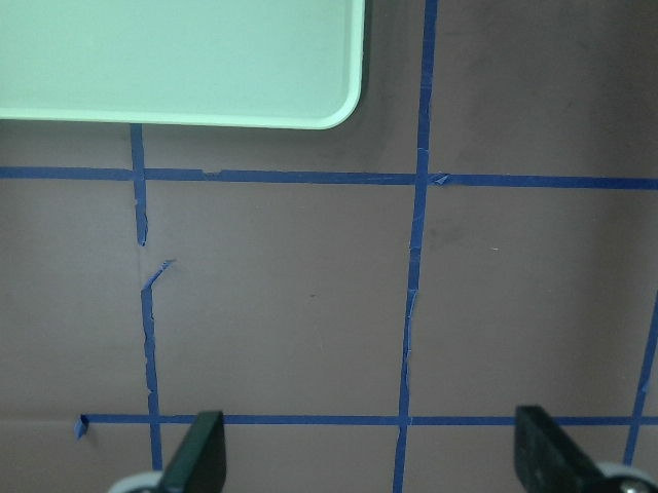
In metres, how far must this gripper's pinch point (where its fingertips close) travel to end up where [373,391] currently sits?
0.318

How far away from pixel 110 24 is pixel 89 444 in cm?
38.9

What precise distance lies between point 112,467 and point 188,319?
7.14 inches

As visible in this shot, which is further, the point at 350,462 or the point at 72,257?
the point at 350,462

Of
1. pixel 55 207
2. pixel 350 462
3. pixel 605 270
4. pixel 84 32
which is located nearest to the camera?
pixel 84 32

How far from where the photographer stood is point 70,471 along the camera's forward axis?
0.477 metres

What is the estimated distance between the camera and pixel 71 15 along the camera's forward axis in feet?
1.228

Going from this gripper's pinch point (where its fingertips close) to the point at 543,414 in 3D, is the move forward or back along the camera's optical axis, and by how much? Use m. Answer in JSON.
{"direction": "back", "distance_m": 0.022}

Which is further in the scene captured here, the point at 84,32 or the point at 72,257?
the point at 72,257

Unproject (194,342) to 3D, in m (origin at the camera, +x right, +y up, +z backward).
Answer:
(-0.127, -0.088, -0.447)

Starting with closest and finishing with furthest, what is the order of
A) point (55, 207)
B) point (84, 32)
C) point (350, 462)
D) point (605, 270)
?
point (84, 32)
point (55, 207)
point (605, 270)
point (350, 462)

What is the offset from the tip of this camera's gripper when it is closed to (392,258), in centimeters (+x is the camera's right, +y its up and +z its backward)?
(4.4, 4.9, -27.3)

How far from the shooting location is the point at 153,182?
410 mm

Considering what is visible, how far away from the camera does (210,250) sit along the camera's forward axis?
16.77 inches

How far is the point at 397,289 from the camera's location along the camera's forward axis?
0.441m

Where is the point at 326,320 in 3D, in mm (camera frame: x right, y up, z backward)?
(-4, -68, -446)

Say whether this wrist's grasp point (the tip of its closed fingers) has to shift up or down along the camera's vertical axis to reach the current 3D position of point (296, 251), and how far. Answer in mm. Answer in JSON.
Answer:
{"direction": "up", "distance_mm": 55}

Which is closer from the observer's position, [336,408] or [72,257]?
[72,257]

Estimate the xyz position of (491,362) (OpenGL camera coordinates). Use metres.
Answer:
(0.156, -0.110, -0.462)

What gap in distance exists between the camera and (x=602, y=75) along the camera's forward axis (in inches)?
15.70

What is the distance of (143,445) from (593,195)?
487mm

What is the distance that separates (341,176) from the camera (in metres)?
0.413

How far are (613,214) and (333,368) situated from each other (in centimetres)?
29.3

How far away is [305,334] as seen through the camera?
1.473 ft

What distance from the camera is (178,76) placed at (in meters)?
0.388

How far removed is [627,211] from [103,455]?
55.1cm

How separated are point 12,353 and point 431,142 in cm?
42.9
